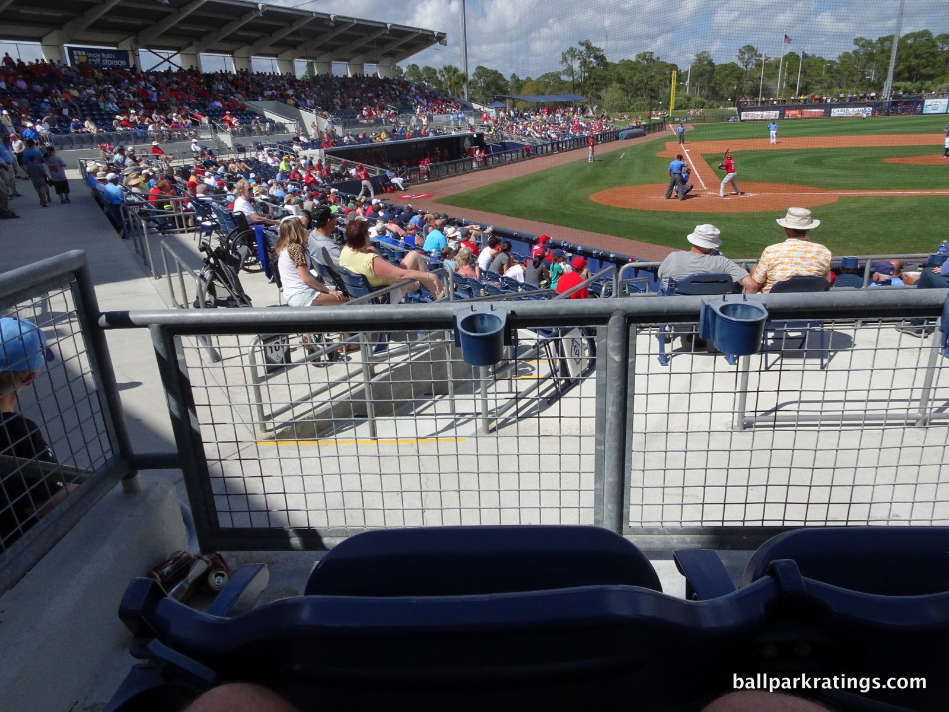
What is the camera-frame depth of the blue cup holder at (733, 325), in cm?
178.3
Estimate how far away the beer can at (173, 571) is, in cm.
211.3
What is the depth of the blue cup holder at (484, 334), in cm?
183.3
